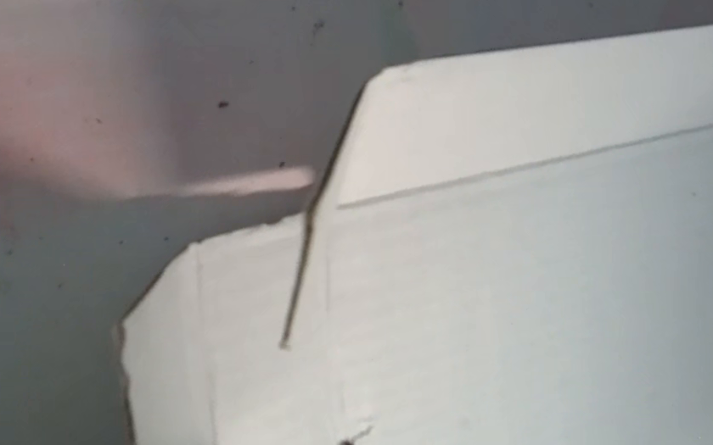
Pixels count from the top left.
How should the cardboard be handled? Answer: Gently, without bending or tearing the flaps.
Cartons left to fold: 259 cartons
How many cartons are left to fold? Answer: There are 259 cartons left to fold.
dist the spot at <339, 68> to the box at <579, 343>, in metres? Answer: 0.088 m
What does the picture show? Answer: It shows a close view of pale, creased cardboard with a slit in it, against a speckled grey surface.
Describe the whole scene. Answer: A large piece of pale cardboard with creases and a dark slit fills much of the view. It lies against a dark grey surface dotted with small dark specks. A blurry pinkish shape comes in from the left.
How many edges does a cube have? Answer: A cube has 12 edges.
